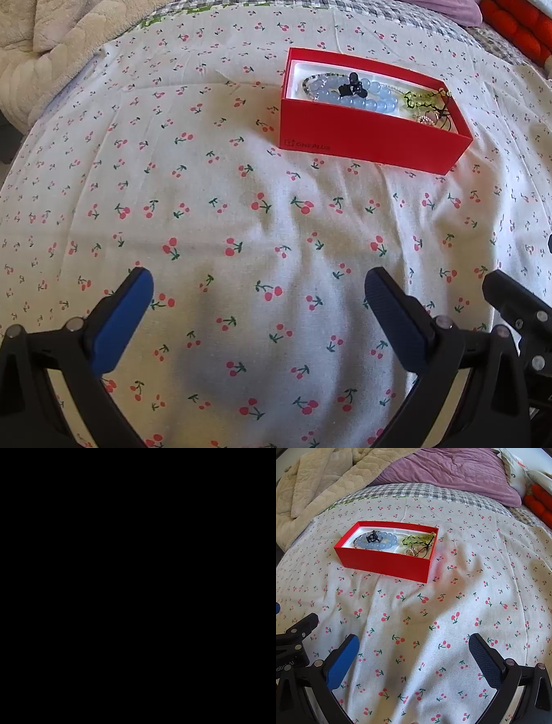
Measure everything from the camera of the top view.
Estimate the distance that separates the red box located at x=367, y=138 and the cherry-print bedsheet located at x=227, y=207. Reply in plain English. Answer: roughly 12.7 cm
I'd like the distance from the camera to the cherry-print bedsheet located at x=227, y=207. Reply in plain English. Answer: Approximately 18.9 cm.
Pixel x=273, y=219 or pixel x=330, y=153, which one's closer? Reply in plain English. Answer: Pixel x=273, y=219, it seems.
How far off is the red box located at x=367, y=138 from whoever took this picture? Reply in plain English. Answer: The camera is 19.1 cm from the red box located at x=367, y=138.
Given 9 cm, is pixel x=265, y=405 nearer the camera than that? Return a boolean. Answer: False
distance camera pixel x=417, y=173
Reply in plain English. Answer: The camera is 21.1 cm from pixel x=417, y=173.
